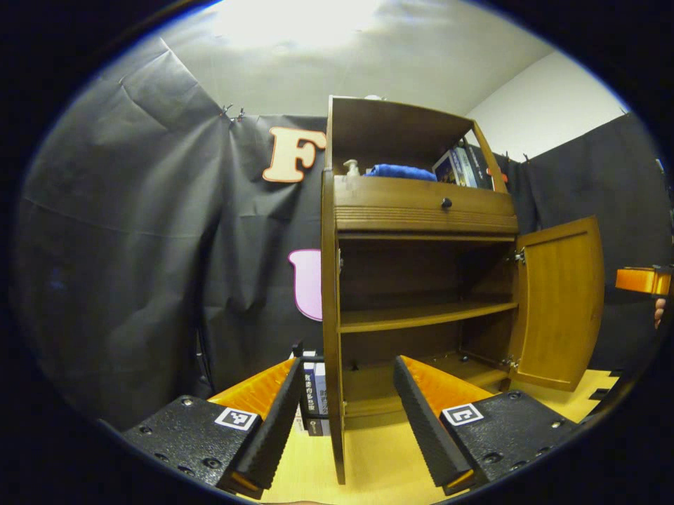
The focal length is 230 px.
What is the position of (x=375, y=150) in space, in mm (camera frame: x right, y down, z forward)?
(160, -491, 848)

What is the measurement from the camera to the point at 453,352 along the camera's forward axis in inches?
29.96

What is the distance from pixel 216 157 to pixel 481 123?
8.625 feet

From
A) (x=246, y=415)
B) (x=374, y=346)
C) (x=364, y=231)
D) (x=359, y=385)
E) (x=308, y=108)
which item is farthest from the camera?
(x=308, y=108)

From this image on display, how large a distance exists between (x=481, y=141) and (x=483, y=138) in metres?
0.021

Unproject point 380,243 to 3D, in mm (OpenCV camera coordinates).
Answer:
(103, -24, 529)

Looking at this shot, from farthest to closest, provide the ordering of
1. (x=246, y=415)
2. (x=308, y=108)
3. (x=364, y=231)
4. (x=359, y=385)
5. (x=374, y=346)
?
(x=308, y=108) > (x=374, y=346) > (x=359, y=385) > (x=364, y=231) > (x=246, y=415)

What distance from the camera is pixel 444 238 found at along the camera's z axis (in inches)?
18.76

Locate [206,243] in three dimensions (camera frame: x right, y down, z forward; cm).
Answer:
(-41.9, -3.4, 63.5)

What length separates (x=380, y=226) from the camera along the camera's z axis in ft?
1.499

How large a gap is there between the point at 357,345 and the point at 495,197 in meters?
0.721

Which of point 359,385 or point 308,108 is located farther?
point 308,108

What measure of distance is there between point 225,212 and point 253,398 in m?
0.756

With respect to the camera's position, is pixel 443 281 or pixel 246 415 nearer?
pixel 246 415

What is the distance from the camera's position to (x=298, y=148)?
873mm

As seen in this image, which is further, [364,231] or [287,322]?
[287,322]

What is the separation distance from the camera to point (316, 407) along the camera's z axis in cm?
39.2

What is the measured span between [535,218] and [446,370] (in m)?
0.992

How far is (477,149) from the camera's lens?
0.659 metres

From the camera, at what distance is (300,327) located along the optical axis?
0.765 metres

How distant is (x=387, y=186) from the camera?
1.588ft

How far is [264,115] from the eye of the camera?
0.873 meters

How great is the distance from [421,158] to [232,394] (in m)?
1.049
